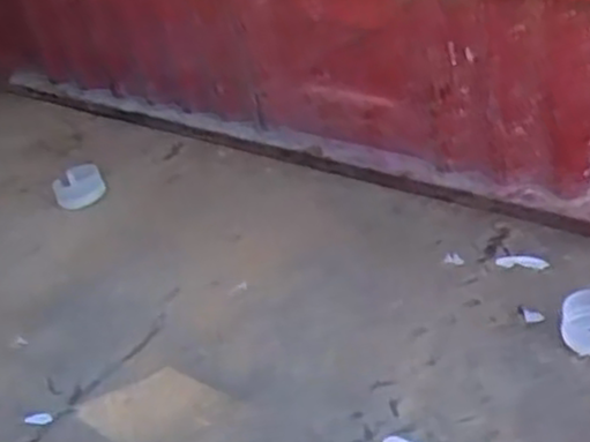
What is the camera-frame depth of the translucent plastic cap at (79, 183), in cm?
109.1
